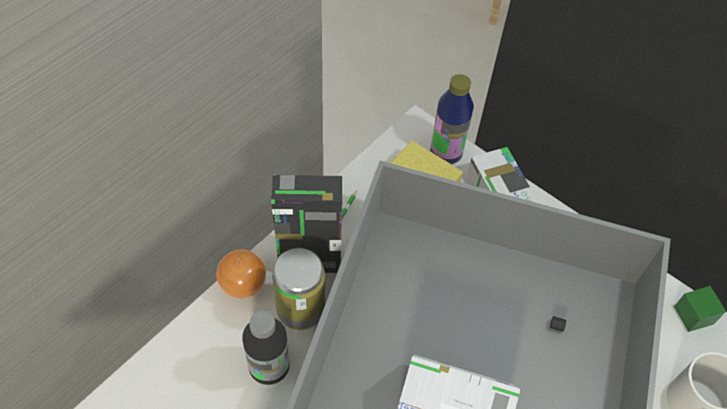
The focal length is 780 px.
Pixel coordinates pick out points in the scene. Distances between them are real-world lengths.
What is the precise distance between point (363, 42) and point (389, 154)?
55.22 inches

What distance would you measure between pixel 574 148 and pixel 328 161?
0.92 metres

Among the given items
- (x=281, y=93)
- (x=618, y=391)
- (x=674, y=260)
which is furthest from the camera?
(x=674, y=260)

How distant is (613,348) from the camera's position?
3.499 feet

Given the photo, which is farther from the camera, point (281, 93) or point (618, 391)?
point (281, 93)

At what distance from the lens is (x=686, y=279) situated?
1553mm

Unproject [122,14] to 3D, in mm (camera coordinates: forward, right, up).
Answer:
(975, -301, 237)

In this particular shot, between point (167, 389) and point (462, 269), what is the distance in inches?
17.27

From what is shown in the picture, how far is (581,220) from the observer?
1.04 metres

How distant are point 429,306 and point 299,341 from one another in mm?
187

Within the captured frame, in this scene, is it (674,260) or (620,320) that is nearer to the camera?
(620,320)

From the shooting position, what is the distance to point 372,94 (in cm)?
244.4

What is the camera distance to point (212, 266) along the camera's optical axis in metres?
1.56

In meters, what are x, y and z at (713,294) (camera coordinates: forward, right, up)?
(1.076, 0.482, -0.123)

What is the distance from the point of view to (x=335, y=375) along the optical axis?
1031 millimetres

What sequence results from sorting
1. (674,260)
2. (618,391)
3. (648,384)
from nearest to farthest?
(648,384) → (618,391) → (674,260)

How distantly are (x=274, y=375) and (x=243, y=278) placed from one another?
0.14 meters

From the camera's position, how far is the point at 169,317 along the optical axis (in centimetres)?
155.1

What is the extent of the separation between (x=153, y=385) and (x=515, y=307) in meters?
0.50

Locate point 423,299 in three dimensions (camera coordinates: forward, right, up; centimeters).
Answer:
(109.7, 8.5, -13.4)

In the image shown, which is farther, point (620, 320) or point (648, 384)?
point (620, 320)

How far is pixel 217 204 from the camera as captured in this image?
1.44 meters

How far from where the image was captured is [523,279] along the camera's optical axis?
1.12 meters
